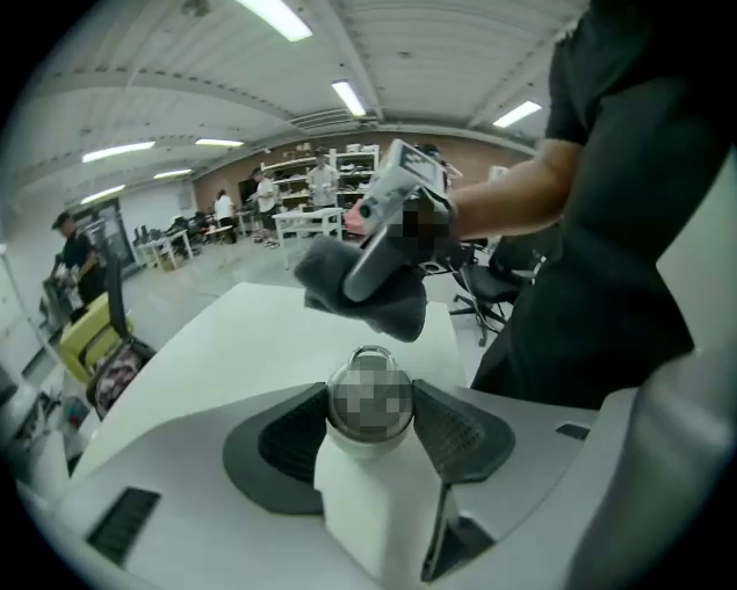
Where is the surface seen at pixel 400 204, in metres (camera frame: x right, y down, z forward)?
(0.035, -0.096, 0.174)

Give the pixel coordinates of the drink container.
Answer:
[369,510]

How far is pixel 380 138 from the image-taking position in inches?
125.82

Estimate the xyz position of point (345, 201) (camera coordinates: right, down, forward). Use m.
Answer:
(-0.553, -2.249, 3.919)

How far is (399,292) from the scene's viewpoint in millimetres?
165

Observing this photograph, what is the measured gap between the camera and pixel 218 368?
0.235 meters

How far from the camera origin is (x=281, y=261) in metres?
2.711

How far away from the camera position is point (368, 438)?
77mm

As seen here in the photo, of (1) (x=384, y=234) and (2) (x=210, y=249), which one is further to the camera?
(2) (x=210, y=249)

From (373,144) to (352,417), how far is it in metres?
4.490

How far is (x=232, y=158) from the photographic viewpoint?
342.7 centimetres

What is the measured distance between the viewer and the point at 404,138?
3115 mm

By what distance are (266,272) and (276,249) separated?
1.089 m

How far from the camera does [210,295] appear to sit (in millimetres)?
1881

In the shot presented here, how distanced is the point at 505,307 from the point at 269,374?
7.171 feet

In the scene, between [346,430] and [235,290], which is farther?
[235,290]

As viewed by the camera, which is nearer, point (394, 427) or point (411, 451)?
point (394, 427)

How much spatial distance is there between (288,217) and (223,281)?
1.413 metres
